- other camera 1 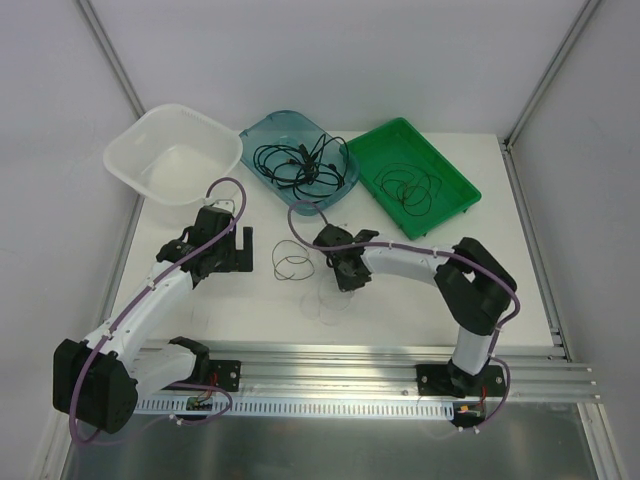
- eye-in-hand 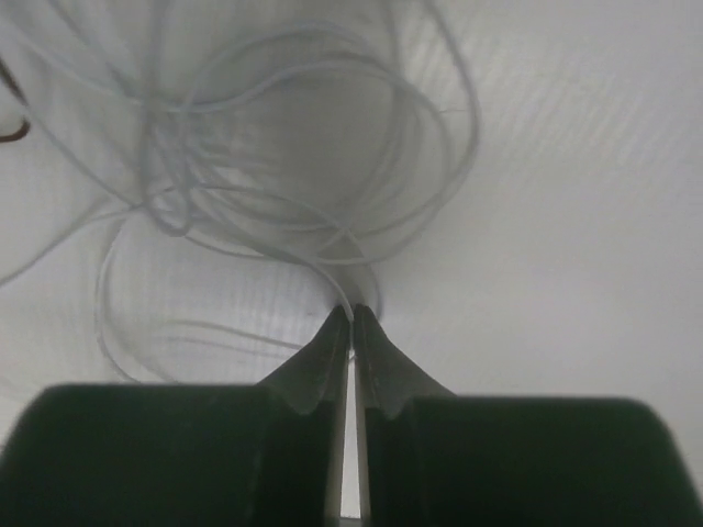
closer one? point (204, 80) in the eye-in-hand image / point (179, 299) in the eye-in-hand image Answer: point (204, 80) in the eye-in-hand image
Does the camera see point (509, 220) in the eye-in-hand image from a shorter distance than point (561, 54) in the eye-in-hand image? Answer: no
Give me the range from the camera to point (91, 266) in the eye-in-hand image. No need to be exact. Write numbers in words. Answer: one hundred thirty-six millimetres
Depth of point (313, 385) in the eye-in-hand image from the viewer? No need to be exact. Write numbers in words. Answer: eighty millimetres
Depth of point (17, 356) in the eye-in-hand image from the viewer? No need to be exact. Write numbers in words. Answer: one hundred fifty-three millimetres
